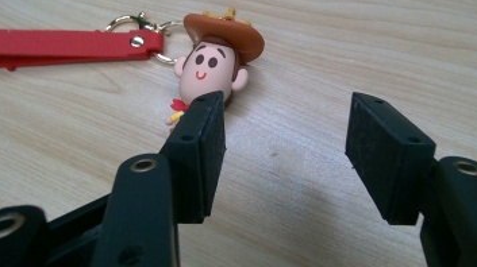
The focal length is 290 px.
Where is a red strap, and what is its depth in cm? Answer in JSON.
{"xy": [11, 49], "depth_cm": 14.9}
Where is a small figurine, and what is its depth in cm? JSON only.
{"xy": [229, 41], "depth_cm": 13.7}
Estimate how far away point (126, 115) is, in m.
0.143
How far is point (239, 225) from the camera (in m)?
0.116
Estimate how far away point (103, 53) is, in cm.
15.6
